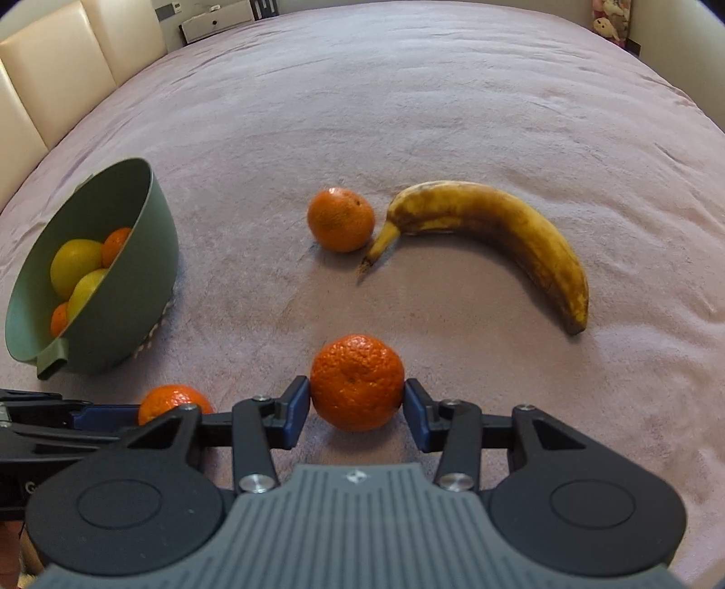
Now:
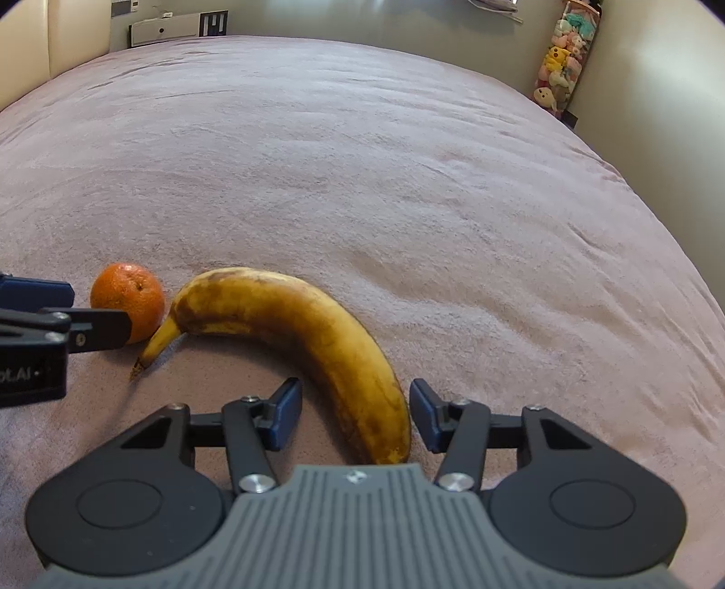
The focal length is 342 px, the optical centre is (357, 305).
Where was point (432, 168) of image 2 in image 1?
[538, 104]
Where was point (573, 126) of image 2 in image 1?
[638, 53]
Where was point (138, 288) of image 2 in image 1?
[357, 203]
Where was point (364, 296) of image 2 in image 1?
[526, 200]
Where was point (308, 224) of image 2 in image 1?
[464, 153]
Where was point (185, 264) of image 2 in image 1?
[374, 191]
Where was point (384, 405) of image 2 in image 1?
[569, 261]
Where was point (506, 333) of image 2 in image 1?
[628, 224]
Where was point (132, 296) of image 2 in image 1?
[355, 209]
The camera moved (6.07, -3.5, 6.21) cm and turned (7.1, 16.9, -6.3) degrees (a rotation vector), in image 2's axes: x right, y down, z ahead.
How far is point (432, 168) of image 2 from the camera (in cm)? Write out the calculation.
Match in image 1: (538, 104)
Lens distortion: too large to triangulate
Estimated depth ≈ 35.7 cm
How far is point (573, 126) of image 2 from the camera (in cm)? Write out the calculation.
Match in image 1: (638, 53)
Lens distortion: too large to triangulate
Estimated depth ≈ 167.6 cm
